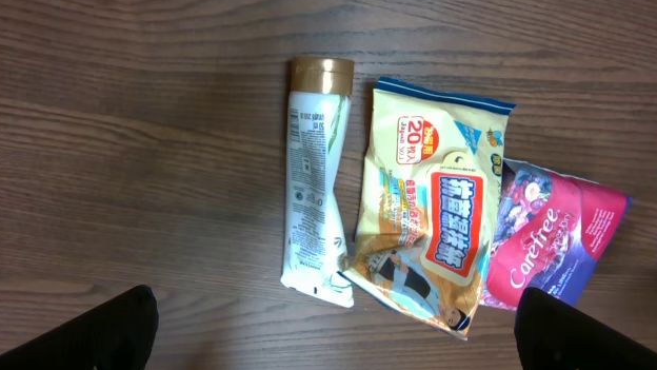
direct distance the surface at (549, 109)–the surface at (600, 226) = 4.5 inches
depth at the surface at (85, 37) = 10.4 inches
true distance the surface at (229, 248) to the surface at (385, 81) = 8.2 inches
d(the surface at (495, 249), the surface at (616, 289)) = 8.7 inches
viewer distance to the surface at (385, 81) = 11.0 inches
